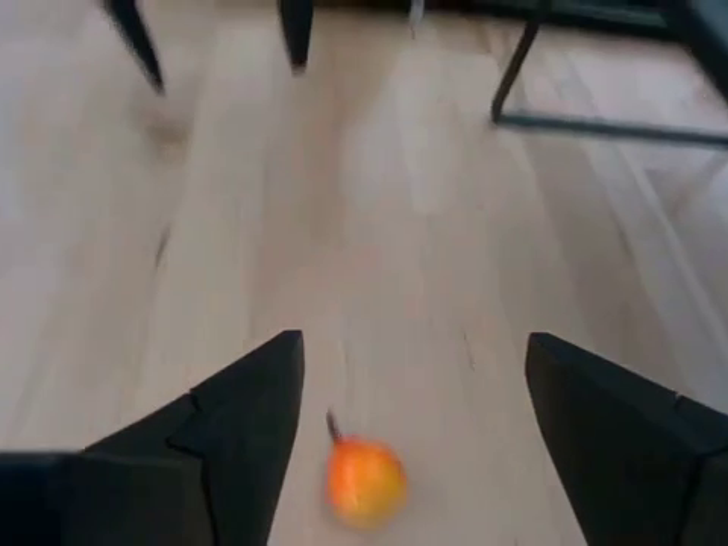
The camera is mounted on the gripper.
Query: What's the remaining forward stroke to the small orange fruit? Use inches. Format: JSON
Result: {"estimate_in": 2}
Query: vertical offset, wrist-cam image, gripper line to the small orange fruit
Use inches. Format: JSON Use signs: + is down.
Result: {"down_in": 3}
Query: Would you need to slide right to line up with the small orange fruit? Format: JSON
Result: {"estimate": false}
